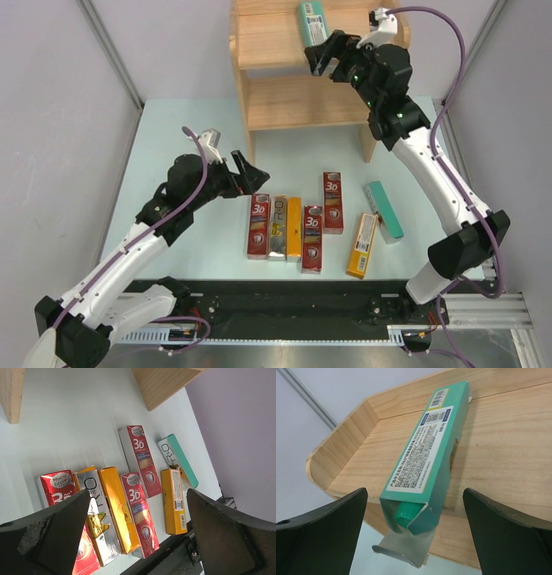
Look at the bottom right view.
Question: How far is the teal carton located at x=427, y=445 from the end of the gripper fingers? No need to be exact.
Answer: It measures 5 centimetres.

